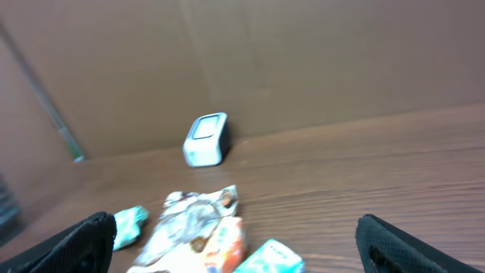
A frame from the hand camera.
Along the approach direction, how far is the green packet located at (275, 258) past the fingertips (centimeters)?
12.0 cm from the fingertips.

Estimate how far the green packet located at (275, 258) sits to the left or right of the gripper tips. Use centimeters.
Approximately 3.8 cm right.

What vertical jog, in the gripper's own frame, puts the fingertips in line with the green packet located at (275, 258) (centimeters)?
That's 16.7 cm down, gripper frame.

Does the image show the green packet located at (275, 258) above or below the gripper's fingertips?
The green packet located at (275, 258) appears below the gripper's fingertips in the image.

